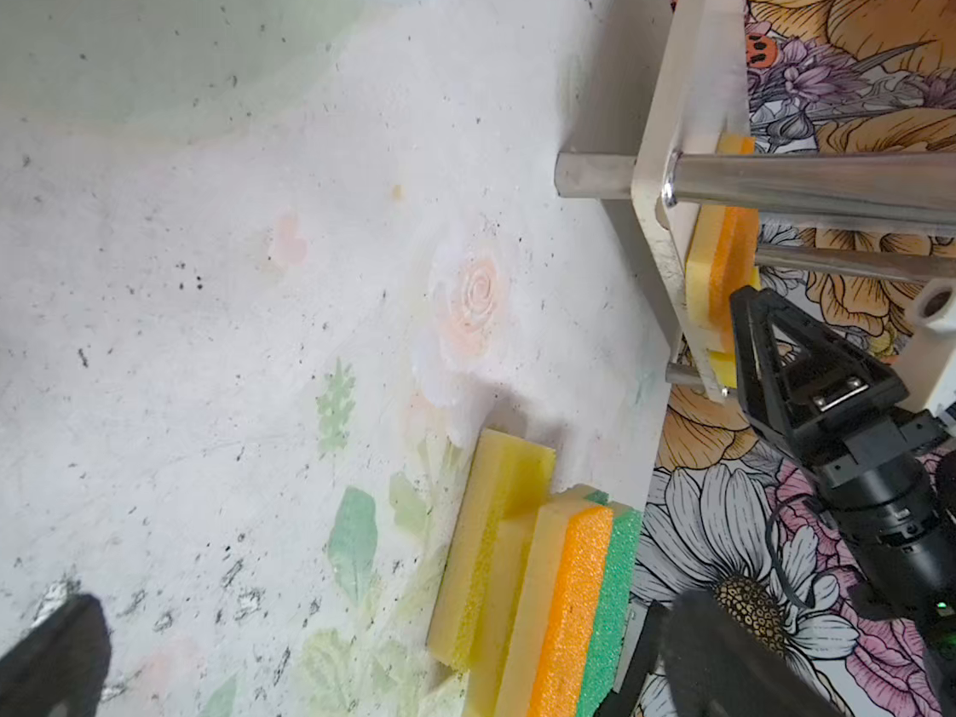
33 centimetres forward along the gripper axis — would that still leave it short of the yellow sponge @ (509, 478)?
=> no
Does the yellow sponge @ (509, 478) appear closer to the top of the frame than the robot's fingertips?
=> yes
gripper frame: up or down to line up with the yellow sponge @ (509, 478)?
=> down
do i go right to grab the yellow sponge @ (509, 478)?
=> yes
